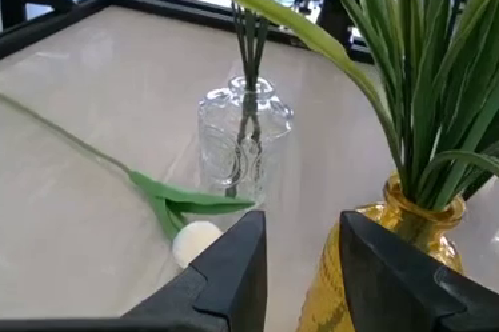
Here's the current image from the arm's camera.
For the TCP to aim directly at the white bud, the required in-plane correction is 1.9 inches to the left and 3.2 inches down.
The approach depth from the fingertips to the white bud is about 5.5 inches.
